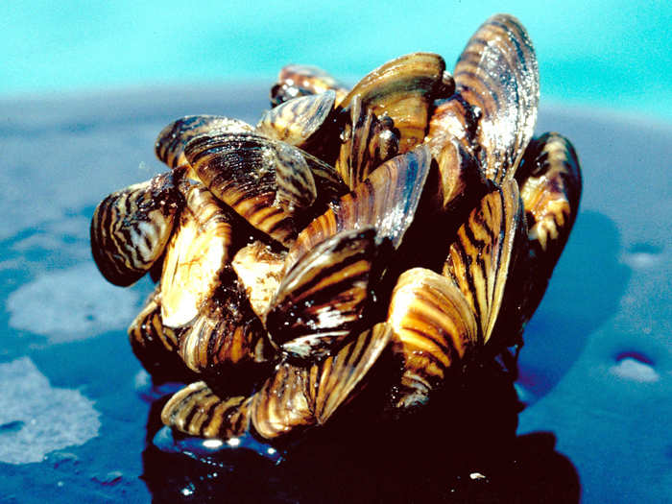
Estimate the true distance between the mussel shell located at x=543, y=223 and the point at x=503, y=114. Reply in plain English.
Measured in 3D, the distance from the mussel shell located at x=543, y=223 to the point at x=503, y=114 is 1.9 cm.

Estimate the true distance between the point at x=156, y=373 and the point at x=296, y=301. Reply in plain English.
Measured in 3D, the distance from the point at x=156, y=373 to the point at x=296, y=301 is 3.9 cm.

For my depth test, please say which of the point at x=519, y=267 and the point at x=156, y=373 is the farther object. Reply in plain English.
As for the point at x=519, y=267 and the point at x=156, y=373, the farther away is the point at x=156, y=373.

